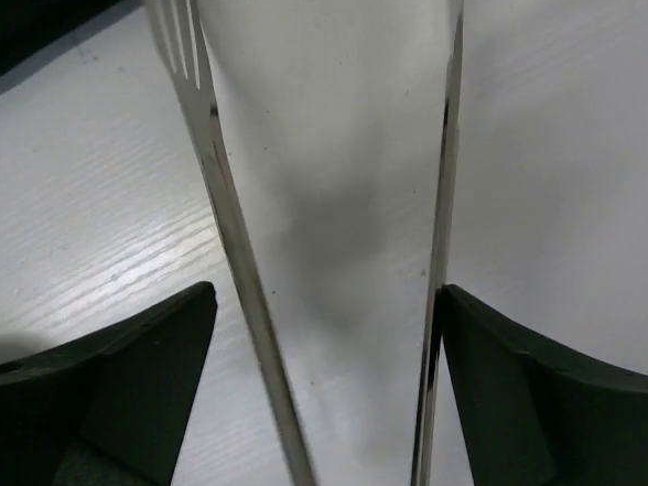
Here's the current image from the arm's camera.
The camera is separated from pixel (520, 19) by 180 millimetres.
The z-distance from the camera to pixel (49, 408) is 70 millimetres.
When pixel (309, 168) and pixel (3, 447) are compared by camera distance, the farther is pixel (309, 168).
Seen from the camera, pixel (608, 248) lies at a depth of 194 millimetres.
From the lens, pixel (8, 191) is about 187 millimetres away.
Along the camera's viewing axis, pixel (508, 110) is 185 millimetres out.
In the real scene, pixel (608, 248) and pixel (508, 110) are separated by 80 millimetres, point to point.
